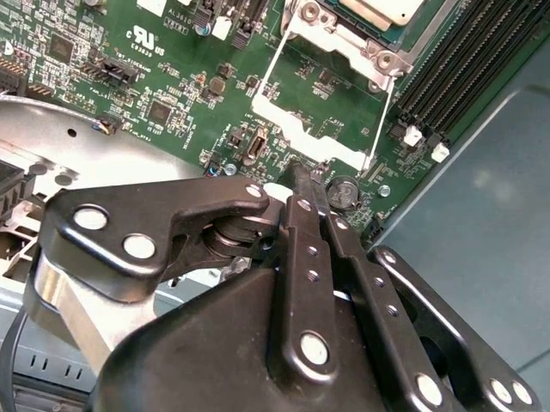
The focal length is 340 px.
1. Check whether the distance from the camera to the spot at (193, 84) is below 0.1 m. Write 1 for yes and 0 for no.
0
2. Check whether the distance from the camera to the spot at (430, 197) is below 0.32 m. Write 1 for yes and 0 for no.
1
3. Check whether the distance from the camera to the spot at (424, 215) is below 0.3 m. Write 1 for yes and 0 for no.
1
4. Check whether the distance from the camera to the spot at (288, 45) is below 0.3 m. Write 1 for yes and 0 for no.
1
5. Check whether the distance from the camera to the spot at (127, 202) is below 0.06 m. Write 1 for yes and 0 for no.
0
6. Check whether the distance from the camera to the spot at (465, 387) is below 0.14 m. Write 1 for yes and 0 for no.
1
